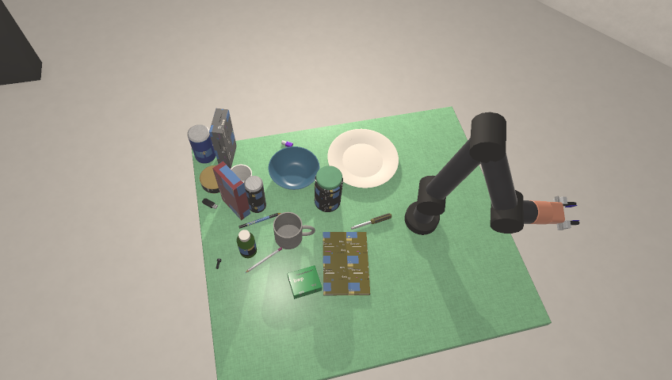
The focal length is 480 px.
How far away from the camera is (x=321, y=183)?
1330mm

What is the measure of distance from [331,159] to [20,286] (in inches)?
63.16

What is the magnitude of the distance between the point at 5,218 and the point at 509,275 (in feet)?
7.465

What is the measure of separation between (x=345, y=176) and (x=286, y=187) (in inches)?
7.34

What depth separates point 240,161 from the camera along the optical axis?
152.6cm

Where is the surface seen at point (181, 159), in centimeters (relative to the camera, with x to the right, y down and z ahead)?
(-81.1, -16.0, 251.3)

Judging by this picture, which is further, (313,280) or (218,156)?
(218,156)

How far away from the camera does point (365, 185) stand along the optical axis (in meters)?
1.485

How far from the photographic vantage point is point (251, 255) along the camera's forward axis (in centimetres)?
135.3

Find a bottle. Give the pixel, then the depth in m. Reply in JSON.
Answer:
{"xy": [246, 244], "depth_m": 1.295}

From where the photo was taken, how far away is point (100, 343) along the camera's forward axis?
6.659 ft

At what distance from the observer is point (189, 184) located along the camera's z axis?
2.441 metres

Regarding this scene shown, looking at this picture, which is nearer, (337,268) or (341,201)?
(337,268)

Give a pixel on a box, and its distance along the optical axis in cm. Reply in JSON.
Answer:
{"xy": [231, 190], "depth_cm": 128.1}

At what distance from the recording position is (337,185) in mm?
1330

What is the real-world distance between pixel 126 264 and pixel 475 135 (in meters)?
1.783

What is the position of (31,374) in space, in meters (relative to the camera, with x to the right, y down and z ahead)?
(-1.241, 0.753, 1.954)

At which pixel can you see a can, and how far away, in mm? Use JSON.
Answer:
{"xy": [201, 143], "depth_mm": 1422}

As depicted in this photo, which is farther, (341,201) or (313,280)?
(341,201)

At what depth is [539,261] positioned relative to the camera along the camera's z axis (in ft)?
7.626
